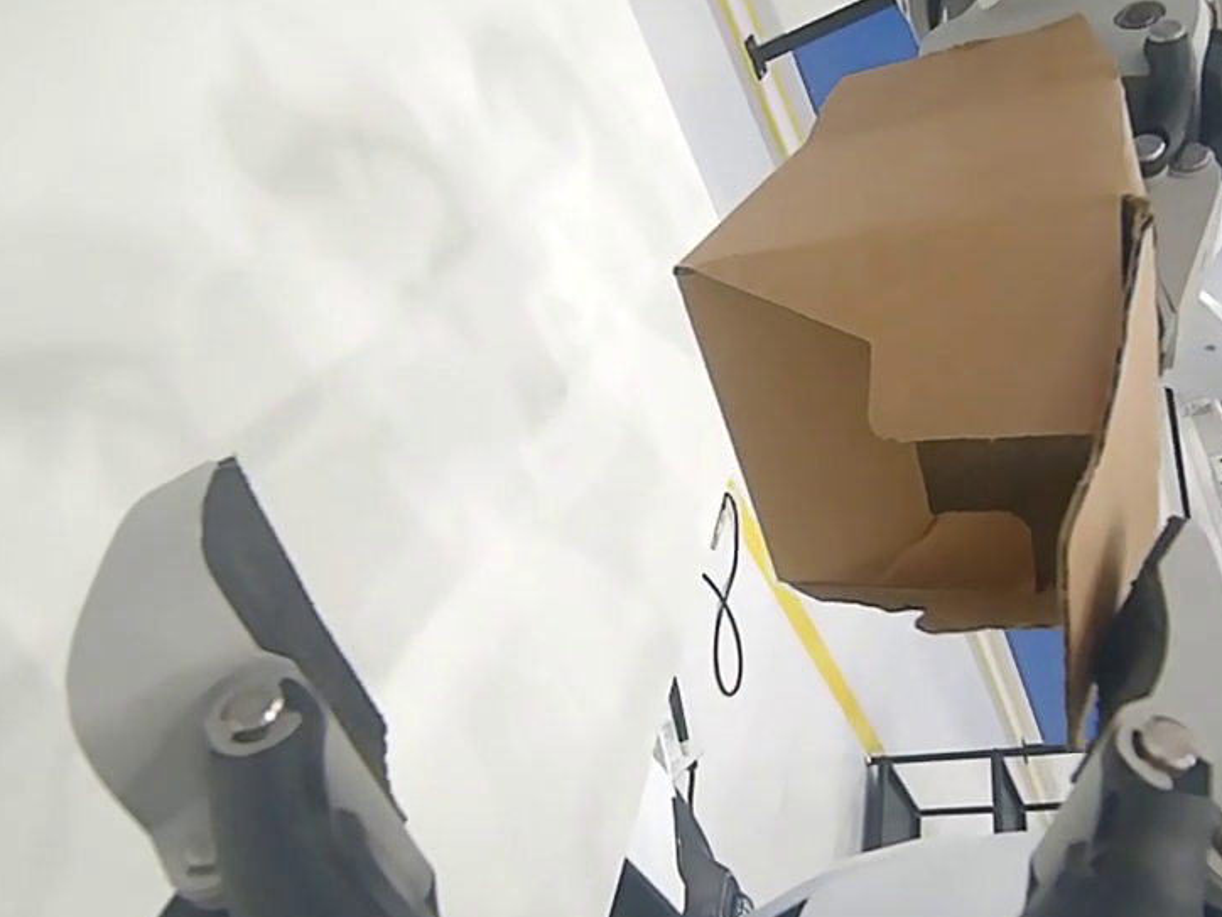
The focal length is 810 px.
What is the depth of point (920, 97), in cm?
18.4
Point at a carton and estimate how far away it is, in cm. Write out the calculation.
Pixel: (907, 336)
Opposite edges: (727, 430), (1156, 321)
Span in the image = sqrt((1156 - 727)^2 + (430 - 321)^2) = 443 px
Physical span ≈ 7.7 cm
Distance from the camera = focal length * physical span / span in the image = 810 * 7.7 / 443 = 14.1 cm
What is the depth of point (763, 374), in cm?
15.2
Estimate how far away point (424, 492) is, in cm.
31.2
